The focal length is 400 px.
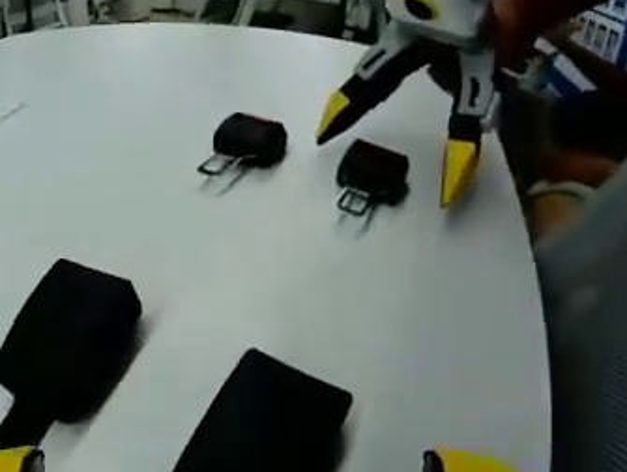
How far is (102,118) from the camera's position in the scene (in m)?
0.345

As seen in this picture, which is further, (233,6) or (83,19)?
(83,19)

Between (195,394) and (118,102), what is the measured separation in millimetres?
344

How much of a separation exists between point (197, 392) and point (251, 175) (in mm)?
176

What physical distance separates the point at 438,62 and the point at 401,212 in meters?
0.139

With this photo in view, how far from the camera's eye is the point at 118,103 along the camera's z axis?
37.1cm

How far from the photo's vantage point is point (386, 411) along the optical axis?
0.175m

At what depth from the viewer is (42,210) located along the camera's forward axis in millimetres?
235

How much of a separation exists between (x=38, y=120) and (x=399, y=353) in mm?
406

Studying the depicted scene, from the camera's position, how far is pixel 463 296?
238mm

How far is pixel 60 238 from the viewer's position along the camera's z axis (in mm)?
218

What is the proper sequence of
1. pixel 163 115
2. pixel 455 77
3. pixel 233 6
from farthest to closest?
pixel 233 6 > pixel 163 115 > pixel 455 77

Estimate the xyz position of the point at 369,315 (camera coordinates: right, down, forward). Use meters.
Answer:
(0.032, 0.043, 0.215)

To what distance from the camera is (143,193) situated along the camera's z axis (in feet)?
0.862

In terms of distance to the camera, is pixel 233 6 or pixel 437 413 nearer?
pixel 437 413

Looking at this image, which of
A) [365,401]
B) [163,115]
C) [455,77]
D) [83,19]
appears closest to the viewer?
[365,401]

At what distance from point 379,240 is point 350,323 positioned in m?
0.072

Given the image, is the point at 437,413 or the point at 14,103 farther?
the point at 14,103

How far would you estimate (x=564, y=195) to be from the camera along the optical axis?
29.03 inches

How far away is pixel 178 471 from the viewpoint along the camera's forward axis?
0.395 ft

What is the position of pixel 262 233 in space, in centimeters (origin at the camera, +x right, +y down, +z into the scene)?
(-3.2, -0.2, 25.0)

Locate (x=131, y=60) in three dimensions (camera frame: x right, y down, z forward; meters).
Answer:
(-0.246, -0.258, 0.485)

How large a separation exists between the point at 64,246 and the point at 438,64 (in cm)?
32.4
